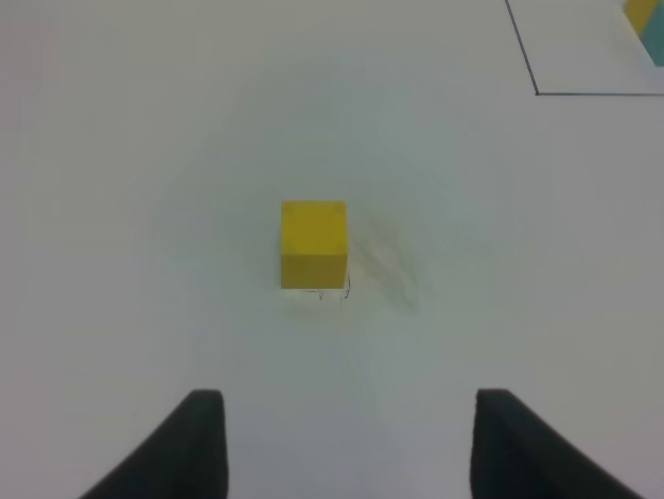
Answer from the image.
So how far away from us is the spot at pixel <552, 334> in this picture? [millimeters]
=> 389 mm
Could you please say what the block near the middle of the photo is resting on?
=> The block is resting on a pale, smooth surface.
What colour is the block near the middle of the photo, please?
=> It is yellow.
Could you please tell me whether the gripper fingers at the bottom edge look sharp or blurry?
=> The gripper fingers look blurry and out of focus.
